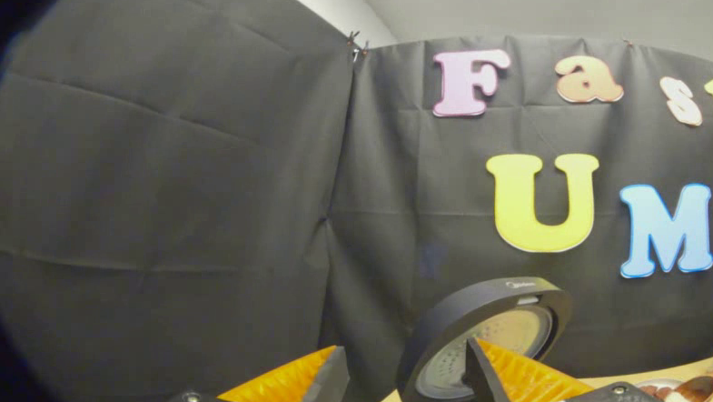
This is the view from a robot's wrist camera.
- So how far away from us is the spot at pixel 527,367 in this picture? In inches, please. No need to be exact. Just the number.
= 4
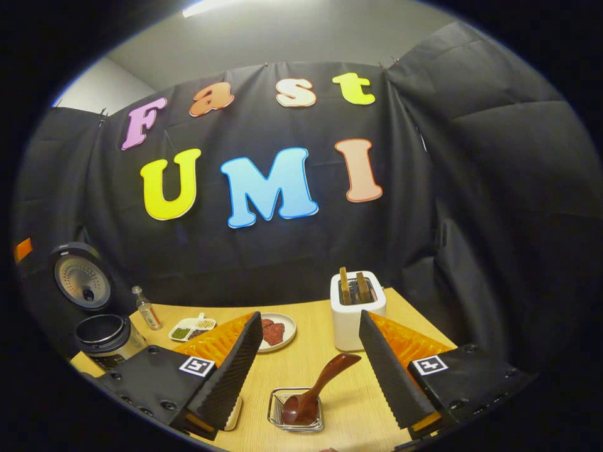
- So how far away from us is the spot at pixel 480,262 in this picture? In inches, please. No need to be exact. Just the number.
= 20
